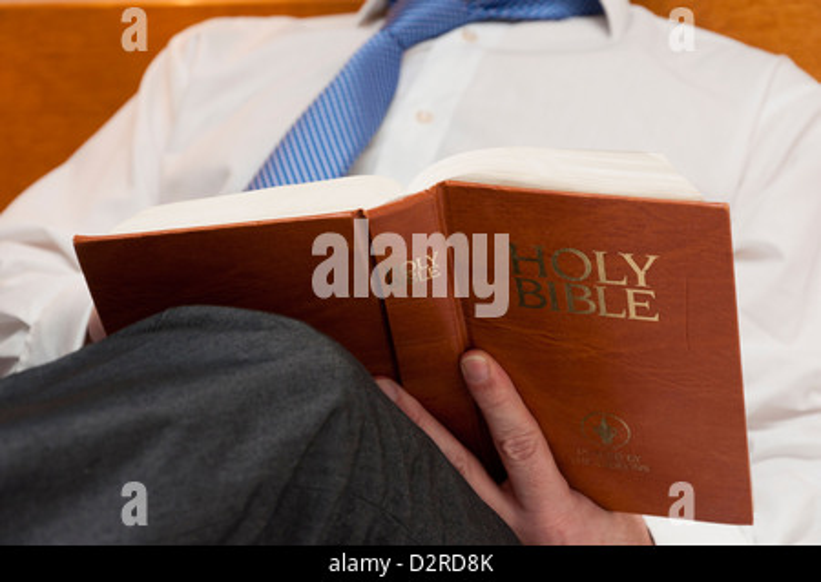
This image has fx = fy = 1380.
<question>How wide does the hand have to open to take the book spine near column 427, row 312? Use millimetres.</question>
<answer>29 mm</answer>
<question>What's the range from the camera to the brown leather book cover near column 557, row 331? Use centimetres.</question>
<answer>55.4 cm</answer>
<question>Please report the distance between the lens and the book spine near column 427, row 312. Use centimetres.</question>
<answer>56.2 cm</answer>
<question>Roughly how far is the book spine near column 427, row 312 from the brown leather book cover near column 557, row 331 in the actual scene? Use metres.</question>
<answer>0.053 m</answer>
